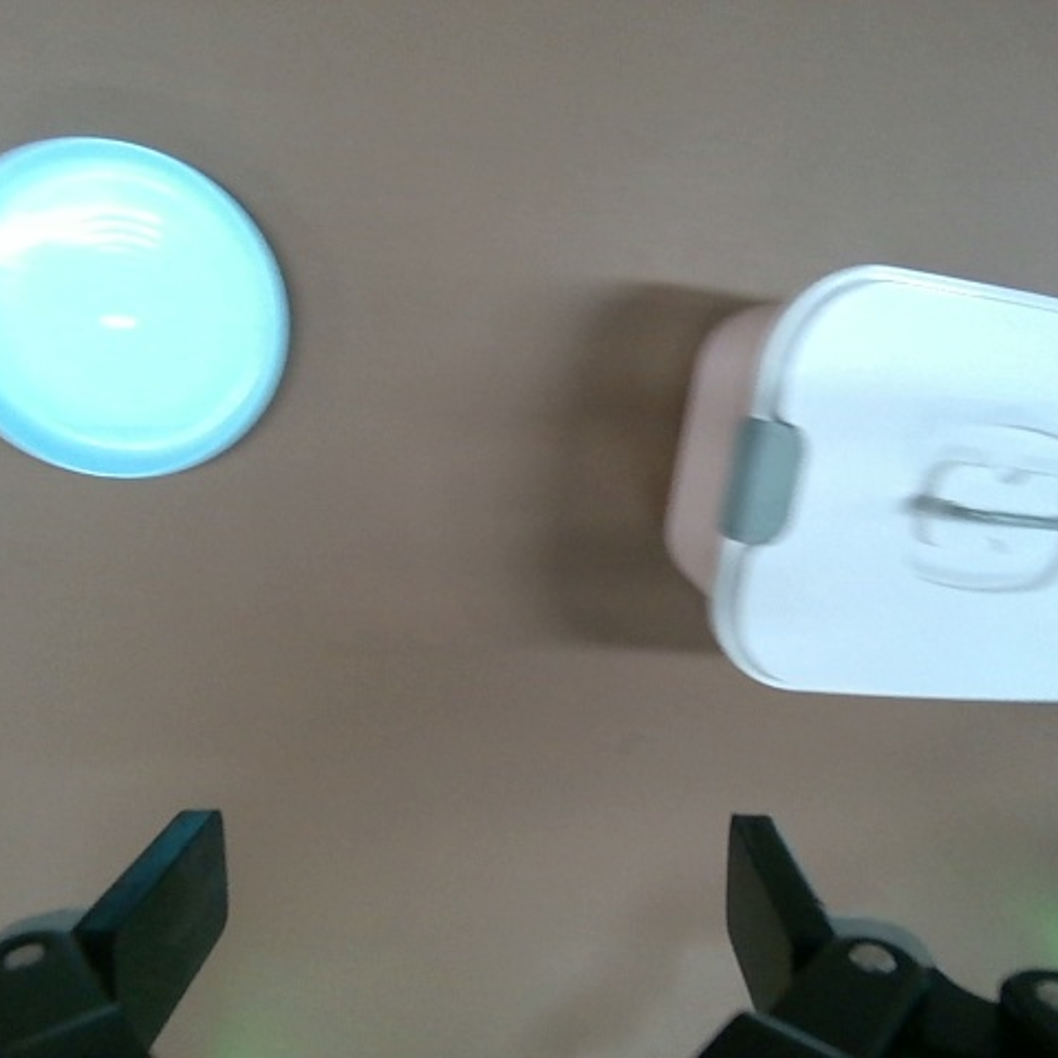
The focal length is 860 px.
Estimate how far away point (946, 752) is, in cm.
73.6
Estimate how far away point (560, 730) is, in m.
0.638
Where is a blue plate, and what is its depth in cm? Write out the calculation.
Pixel: (104, 296)
Edges: (31, 453), (177, 162)
Size in pixels = √((177 − 31)² + (453 − 162)²) = 326 px
Actual size ≈ 18.5 cm
Depth = focal length × actual size ÷ size in pixels = 860 × 18.5 ÷ 326 = 48.8 cm
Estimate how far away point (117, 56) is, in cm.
45.9
